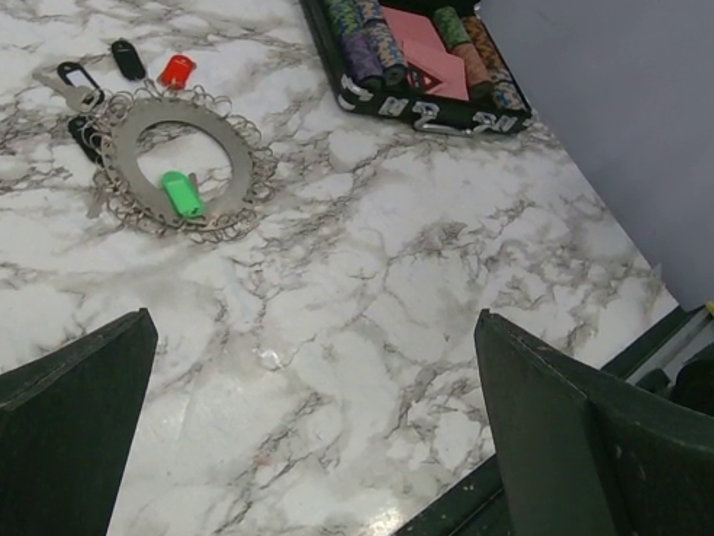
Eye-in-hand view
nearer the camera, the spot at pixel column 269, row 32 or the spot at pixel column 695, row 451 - the spot at pixel column 695, row 451
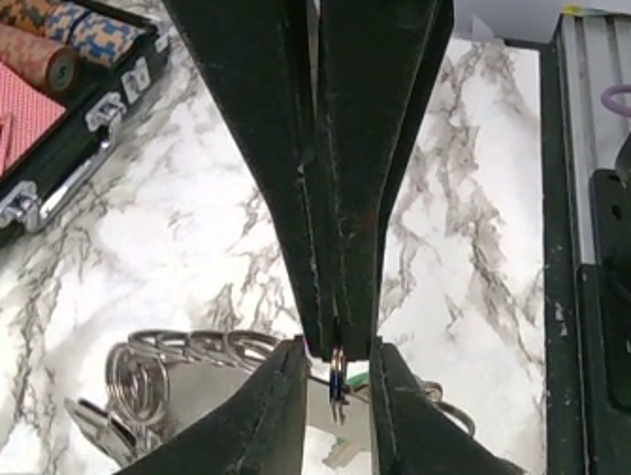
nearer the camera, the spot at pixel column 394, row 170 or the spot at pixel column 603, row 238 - the spot at pixel column 394, row 170
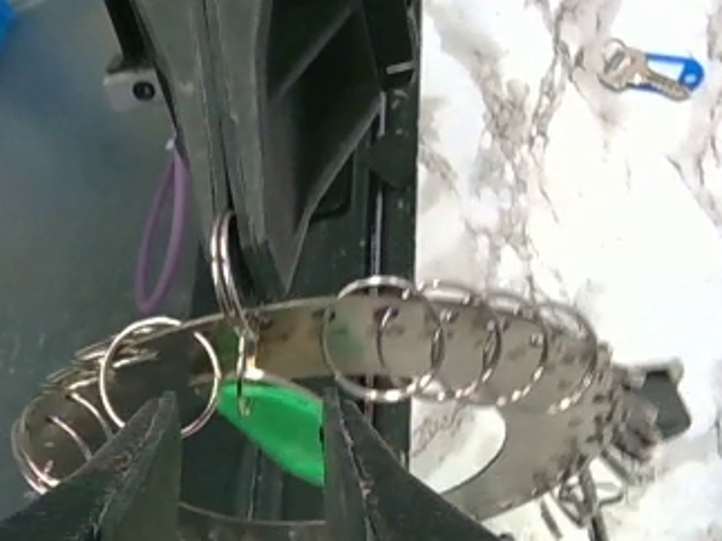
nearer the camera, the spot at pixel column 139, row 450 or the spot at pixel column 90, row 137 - the spot at pixel column 139, row 450
